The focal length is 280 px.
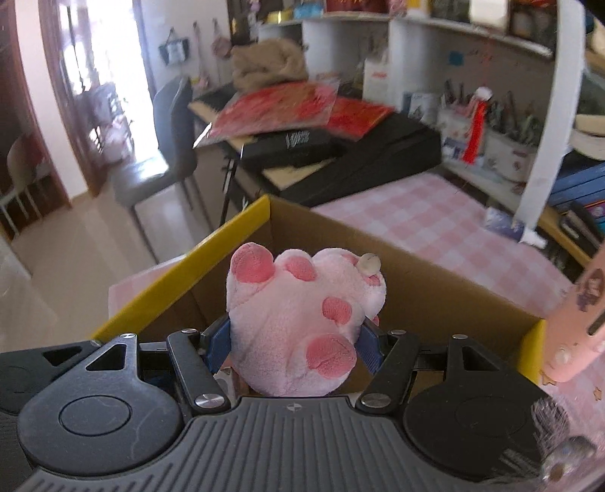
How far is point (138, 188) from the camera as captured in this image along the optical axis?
117.4 centimetres

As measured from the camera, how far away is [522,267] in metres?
0.303

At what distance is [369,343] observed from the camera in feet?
0.343

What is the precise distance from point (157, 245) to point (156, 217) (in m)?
0.287

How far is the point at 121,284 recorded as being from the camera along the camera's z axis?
1.065 ft

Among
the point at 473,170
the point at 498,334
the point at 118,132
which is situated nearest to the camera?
the point at 498,334

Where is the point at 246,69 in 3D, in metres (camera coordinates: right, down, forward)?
(-0.165, -0.659, 0.862)

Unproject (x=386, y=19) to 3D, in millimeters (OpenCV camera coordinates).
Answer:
(218, -533, 460)

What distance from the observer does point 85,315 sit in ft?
4.009

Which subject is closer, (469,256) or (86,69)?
(469,256)

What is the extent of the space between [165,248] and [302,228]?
147.6 centimetres

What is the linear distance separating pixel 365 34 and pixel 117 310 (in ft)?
3.571

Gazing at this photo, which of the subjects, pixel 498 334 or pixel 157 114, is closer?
pixel 498 334

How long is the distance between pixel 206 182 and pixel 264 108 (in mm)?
1421

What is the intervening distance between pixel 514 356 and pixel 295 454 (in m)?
0.189

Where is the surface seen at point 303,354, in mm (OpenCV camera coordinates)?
(4, 40, 105)

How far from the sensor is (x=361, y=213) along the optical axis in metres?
0.406

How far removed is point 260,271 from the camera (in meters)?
0.127

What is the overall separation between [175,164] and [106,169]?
1.995 meters

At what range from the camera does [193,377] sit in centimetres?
6.5

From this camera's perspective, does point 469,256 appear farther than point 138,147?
No

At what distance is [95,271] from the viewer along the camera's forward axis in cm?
145.7

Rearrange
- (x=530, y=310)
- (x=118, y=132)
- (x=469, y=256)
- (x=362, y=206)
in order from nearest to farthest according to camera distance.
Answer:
(x=530, y=310) < (x=469, y=256) < (x=362, y=206) < (x=118, y=132)
